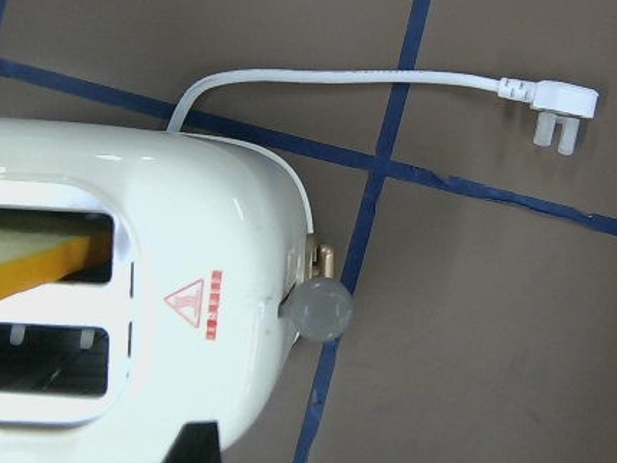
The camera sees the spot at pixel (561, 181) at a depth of 0.383 m.
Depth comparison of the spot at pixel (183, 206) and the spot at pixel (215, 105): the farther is the spot at pixel (215, 105).
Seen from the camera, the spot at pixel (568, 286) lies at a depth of 0.389 m.
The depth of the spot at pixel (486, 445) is 0.402 m.
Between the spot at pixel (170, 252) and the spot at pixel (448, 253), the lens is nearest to the spot at pixel (170, 252).
